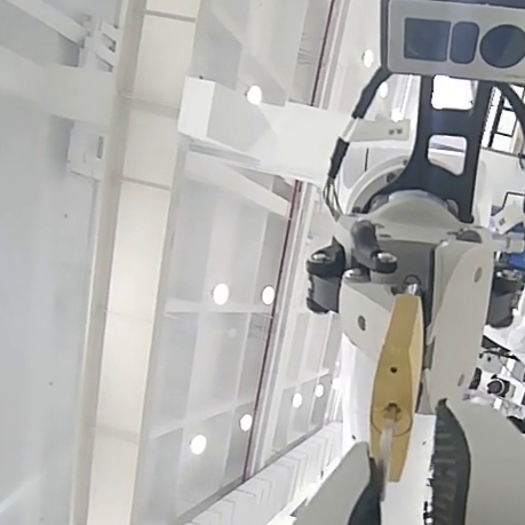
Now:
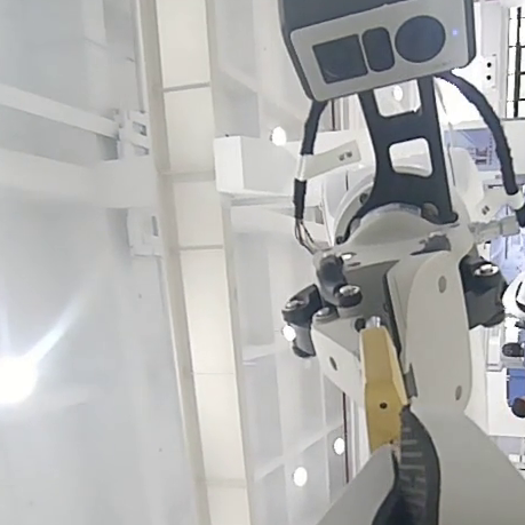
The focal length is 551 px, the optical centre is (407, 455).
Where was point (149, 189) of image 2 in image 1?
[103, 108]
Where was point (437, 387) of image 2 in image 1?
[447, 368]
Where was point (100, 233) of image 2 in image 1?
[39, 138]
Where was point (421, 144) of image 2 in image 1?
[460, 142]
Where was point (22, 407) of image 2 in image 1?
out of view
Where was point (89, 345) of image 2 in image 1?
out of view
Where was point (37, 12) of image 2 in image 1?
out of view
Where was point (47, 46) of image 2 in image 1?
out of view
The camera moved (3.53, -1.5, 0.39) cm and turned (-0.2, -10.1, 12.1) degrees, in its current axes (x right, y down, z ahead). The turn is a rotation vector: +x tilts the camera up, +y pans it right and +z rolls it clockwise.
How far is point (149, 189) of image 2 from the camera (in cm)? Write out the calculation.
In image 1: (103, 108)
Lens distortion: too large to triangulate
Depth ≈ 343.6 cm
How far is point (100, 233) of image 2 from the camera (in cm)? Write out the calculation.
In image 1: (39, 138)
Lens distortion: too large to triangulate
Depth ≈ 333.3 cm
